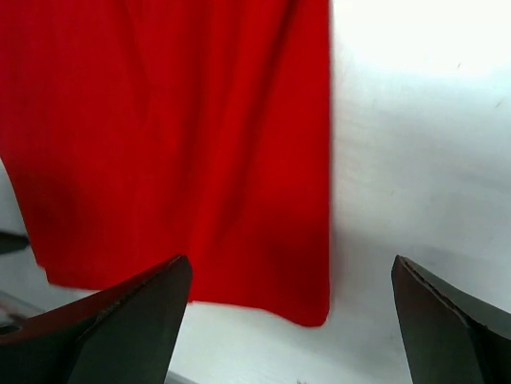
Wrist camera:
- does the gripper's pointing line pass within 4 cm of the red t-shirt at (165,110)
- No.
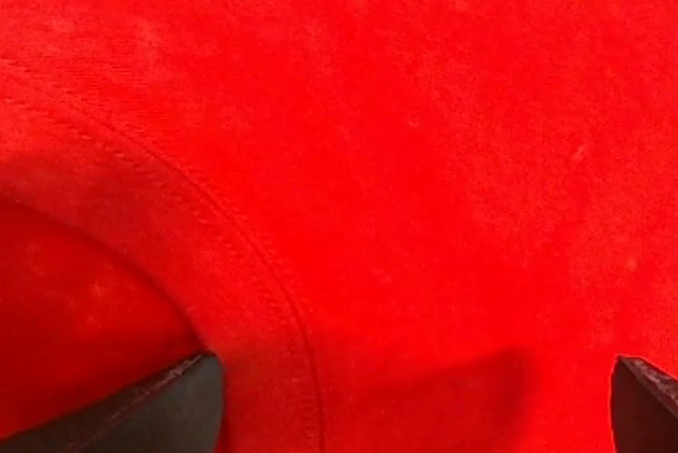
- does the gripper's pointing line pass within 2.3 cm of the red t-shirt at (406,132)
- No.
